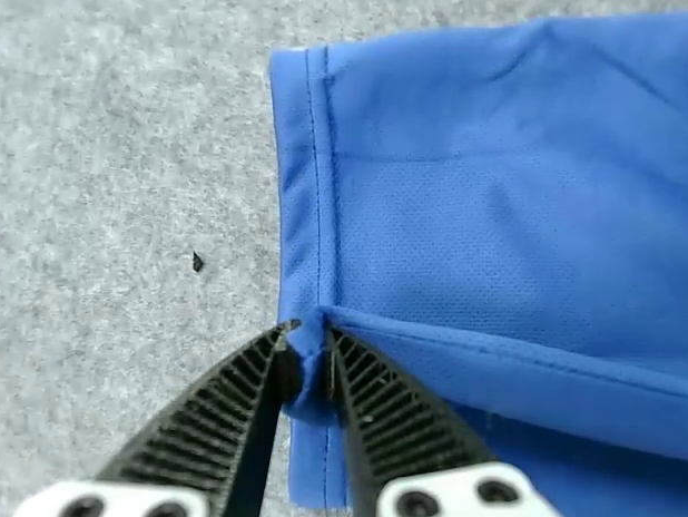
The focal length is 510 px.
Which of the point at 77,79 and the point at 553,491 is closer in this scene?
the point at 553,491

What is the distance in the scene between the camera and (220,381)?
0.330 ft

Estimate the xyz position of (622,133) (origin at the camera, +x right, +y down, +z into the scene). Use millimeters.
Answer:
(79, -35, 145)

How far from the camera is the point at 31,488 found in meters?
0.180

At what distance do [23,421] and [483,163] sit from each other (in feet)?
0.603

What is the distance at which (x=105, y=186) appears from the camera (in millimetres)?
183

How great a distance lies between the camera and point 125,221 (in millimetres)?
181

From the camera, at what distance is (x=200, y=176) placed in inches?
6.91

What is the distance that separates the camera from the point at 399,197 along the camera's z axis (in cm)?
15.4

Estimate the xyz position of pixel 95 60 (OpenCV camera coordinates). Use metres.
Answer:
(-0.094, -0.075, 0.189)

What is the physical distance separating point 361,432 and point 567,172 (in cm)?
10.1

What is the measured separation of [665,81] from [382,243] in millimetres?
90

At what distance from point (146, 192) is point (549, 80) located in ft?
0.450

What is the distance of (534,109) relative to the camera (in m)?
0.151

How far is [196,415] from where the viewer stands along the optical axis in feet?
0.298

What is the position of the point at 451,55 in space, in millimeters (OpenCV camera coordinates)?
(32, -61, 153)

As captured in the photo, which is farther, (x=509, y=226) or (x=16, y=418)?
(x=16, y=418)

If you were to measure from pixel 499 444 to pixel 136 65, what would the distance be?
0.176m

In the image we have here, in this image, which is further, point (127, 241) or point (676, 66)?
point (127, 241)

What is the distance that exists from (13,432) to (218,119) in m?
0.137

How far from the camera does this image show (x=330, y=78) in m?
0.156
